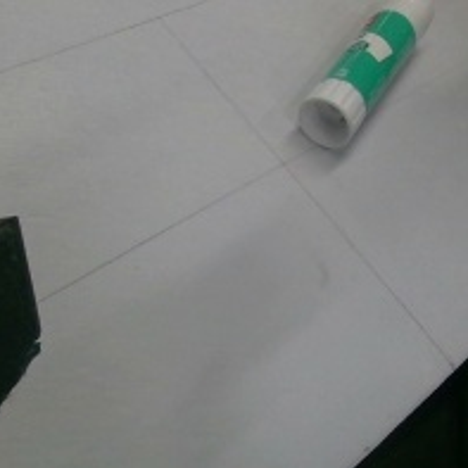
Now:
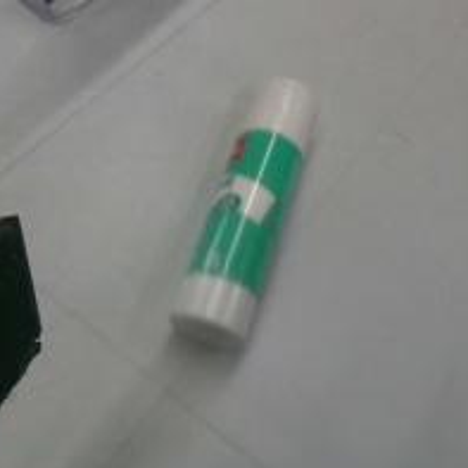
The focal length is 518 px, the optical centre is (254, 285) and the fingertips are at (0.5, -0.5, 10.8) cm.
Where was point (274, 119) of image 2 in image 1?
[401, 6]
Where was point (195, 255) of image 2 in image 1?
[329, 71]
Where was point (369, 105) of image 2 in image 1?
out of view
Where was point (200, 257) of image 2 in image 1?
[334, 71]
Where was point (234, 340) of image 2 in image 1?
[342, 137]
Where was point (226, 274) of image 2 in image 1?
[351, 82]
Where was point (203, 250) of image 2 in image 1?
[336, 68]
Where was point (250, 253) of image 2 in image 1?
[369, 78]
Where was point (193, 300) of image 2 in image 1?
[324, 91]
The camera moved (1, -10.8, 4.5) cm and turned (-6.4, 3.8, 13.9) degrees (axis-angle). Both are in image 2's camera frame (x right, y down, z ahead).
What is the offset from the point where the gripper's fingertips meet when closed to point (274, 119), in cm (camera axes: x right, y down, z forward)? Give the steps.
Same point in image 1: (401, 6)
Lens distortion: small
Without the rotation = (401, 6) rotated by (6.4, -3.8, -13.9) degrees = (292, -95)
Parallax in y = -95 − 119 = -214 px
Pixels from centre = -95 − 285 = -380 px
Depth = (focal length × move down − pixels from centre × move ahead) / parallax = (518 × (-10.8) − (-380) × 4.5) / (-214) = (-5594.4 − (-1710)) / (-214) = -3884.4 / (-214) = 18.2 cm
Right of the camera = (x − centre x) × depth / focal length = (274 − 254) × 18.2 / 518 = 0.7 cm
Down from the camera = (y − centre y) × depth / focal length = (119 − 285) × 18.2 / 518 = -5.8 cm
Offset = (right, down, depth) − fingertips = (0.7, -5.8, 18.2) − (0.5, -0.5, 10.8) = (0.2, -5.3, 7.4) cm
Is that point where the fingertips would close? no
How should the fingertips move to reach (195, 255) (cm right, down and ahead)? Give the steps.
Same point in image 1: (329, 71)
Lens distortion: small
Without the rotation = (329, 71) rotated by (6.4, -3.8, -13.9) degrees = (234, -7)
Parallax in y = -7 − 255 = -262 px
Pixels from centre = -7 − 285 = -292 px
Depth = (focal length × move down − pixels from centre × move ahead) / parallax = (518 × (-10.8) − (-292) × 4.5) / (-262) = (-5594.4 − (-1314)) / (-262) = -4280.4 / (-262) = 16.3 cm
Right of the camera = (x − centre x) × depth / focal length = (195 − 254) × 16.3 / 518 = -1.9 cm
Down from the camera = (y − centre y) × depth / focal length = (255 − 285) × 16.3 / 518 = -0.9 cm
Offset = (right, down, depth) − fingertips = (-1.9, -0.9, 16.3) − (0.5, -0.5, 10.8) = (-2.4, -0.4, 5.5) cm
Is that point where the fingertips would close? no
